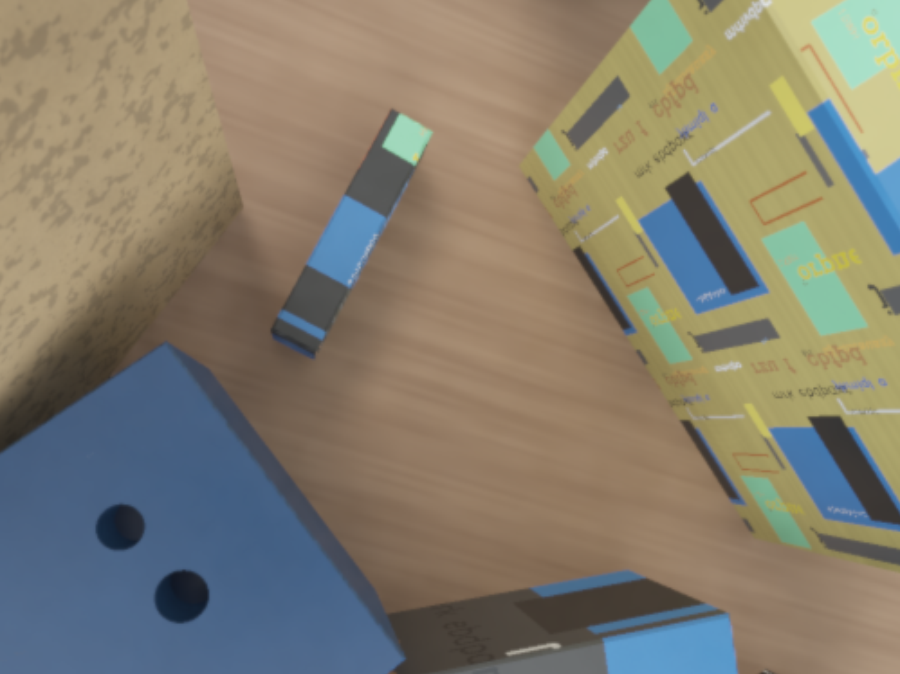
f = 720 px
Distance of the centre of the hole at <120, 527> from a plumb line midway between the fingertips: 1.7 inches
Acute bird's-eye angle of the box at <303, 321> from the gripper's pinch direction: 64 deg
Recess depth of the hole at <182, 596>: 0.7 inches
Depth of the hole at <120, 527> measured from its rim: 0.6 inches
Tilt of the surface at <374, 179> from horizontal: 0 deg
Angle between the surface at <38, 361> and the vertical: 0 deg
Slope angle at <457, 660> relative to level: 89 deg
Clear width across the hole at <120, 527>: 0.4 inches
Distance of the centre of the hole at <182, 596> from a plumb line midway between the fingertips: 1.1 inches
